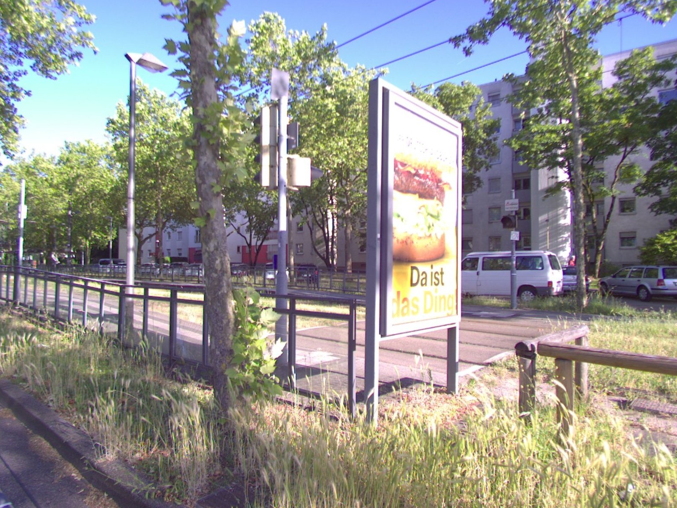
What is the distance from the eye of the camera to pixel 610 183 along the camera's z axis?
106 feet

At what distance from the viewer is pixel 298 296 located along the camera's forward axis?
388 centimetres

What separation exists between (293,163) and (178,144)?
2.57 m

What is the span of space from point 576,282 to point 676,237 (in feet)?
77.2

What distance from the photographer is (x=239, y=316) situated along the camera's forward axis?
11118 mm

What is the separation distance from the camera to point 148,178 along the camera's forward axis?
31.6m

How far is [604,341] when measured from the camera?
748 cm

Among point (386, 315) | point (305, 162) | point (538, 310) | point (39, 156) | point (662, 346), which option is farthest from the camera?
point (39, 156)

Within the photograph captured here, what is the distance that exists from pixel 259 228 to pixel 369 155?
43699mm

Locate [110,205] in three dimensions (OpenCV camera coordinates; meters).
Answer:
(-21.50, -4.46, 39.66)

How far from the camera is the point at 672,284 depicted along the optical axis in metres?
17.7

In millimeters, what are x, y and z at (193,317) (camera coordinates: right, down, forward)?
(-3728, 1586, 10958)

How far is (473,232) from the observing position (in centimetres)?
4408

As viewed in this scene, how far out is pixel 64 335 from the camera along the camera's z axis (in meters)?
7.20

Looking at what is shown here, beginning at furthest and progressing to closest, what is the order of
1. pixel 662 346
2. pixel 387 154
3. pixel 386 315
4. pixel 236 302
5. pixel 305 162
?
pixel 236 302, pixel 386 315, pixel 662 346, pixel 305 162, pixel 387 154

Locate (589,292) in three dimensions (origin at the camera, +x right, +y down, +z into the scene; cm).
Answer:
(709, 107, 1281)

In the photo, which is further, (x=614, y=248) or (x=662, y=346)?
(x=614, y=248)

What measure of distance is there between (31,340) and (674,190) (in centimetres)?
3475

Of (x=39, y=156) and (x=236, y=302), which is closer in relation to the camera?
(x=236, y=302)

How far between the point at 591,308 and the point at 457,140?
10347 millimetres

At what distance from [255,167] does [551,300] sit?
26789 mm

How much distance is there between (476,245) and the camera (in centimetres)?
4396

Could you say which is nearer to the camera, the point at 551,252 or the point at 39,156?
the point at 551,252
